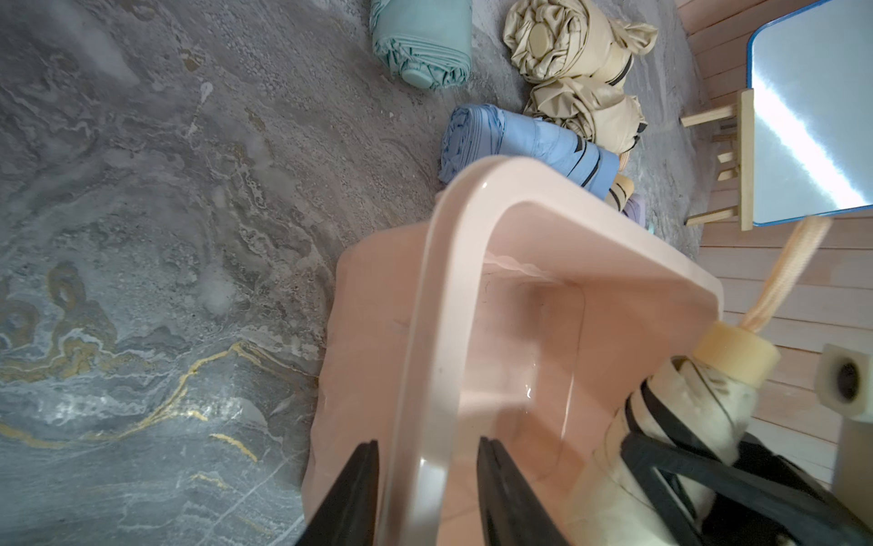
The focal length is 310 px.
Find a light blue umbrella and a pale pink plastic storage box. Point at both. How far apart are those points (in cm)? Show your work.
Light blue umbrella: at (423, 31), depth ≈ 18.1 cm
Pale pink plastic storage box: at (432, 368), depth ≈ 8.2 cm
Gap in the image plane ≈ 16.0 cm
Depth gap = 18.1 − 8.2 = 9.9 cm
Straight-line distance = √(gap in the image plane² + depth gap²) = √(16.0² + 9.9²) = 18.8 cm
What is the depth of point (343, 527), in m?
0.06
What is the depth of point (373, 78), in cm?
20.4
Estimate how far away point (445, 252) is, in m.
0.08
